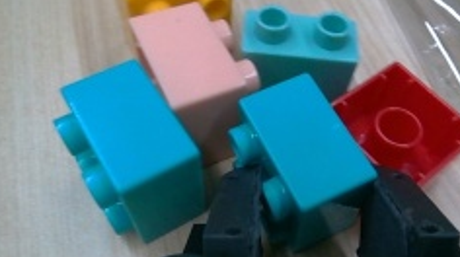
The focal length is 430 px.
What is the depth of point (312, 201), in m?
0.078
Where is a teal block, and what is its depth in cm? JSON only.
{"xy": [129, 143], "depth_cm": 9.0}
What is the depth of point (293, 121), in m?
0.086
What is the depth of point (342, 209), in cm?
8.7
